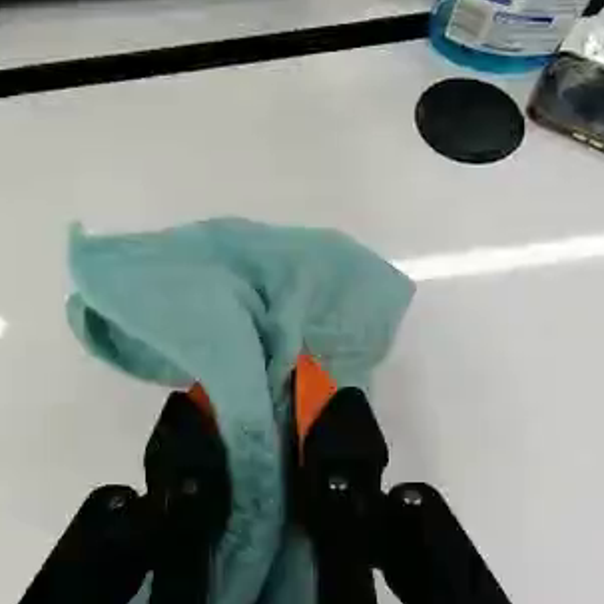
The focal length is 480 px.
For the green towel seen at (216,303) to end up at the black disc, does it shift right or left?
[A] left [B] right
B
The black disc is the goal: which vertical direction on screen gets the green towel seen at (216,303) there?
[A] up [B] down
A
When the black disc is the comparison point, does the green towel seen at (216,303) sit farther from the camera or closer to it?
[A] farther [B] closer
B
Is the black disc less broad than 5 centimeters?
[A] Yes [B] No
B
